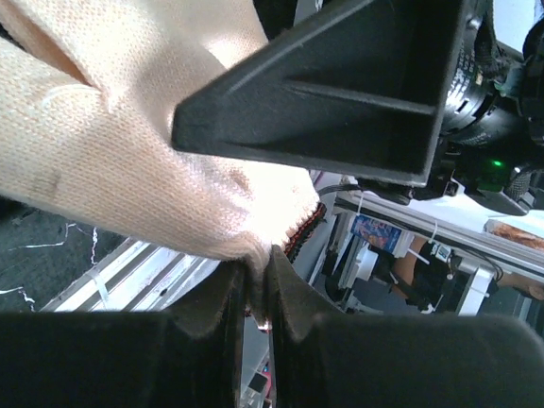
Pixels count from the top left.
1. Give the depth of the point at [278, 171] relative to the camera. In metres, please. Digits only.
0.143
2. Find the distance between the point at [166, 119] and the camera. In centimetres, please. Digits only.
10.9
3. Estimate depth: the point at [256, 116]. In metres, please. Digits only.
0.107
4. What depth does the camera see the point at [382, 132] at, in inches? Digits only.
5.0
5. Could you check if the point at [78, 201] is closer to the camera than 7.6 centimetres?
no
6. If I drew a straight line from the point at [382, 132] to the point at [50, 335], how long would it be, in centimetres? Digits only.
11.7
